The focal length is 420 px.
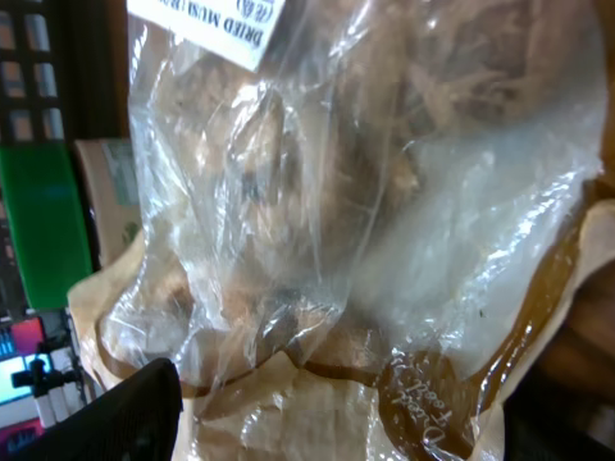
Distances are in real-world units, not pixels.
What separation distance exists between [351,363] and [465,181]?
2.16 inches

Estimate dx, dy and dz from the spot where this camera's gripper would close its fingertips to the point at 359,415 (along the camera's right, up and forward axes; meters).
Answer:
(0.010, -0.013, 0.011)

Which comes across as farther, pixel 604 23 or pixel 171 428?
pixel 171 428

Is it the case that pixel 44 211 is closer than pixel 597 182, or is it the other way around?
pixel 597 182

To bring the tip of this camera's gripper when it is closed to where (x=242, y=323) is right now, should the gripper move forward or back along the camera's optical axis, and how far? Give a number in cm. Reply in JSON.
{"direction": "forward", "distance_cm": 2.2}

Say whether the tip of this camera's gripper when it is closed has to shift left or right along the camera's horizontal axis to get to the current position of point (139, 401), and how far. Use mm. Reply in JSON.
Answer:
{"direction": "left", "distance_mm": 34}

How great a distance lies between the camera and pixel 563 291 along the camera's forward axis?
0.07 m

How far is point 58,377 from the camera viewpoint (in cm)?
284.6

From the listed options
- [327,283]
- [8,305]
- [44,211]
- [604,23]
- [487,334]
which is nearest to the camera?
[604,23]

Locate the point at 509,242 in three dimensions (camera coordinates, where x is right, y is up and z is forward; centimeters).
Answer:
(4.0, -0.2, 8.0)

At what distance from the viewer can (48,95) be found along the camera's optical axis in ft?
1.18

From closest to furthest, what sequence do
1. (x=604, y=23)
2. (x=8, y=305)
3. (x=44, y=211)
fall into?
(x=604, y=23), (x=44, y=211), (x=8, y=305)

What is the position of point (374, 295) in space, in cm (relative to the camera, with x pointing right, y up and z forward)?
(1.7, -1.6, 10.4)

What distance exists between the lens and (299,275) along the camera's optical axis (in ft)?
0.36

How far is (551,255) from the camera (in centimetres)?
7.2

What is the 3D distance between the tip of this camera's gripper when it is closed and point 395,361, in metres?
0.02

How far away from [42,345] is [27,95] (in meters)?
3.16

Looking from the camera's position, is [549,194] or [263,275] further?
[263,275]

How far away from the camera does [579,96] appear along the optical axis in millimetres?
67

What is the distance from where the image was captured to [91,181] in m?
0.17

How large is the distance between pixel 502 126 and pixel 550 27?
0.058 ft

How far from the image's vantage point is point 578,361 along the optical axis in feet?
0.24

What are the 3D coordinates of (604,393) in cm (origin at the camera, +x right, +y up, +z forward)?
(5.2, -2.9, 7.1)

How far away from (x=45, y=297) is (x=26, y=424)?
12.801ft

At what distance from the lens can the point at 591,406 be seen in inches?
2.86

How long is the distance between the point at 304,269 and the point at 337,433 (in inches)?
1.72

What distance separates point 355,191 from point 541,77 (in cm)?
4.5
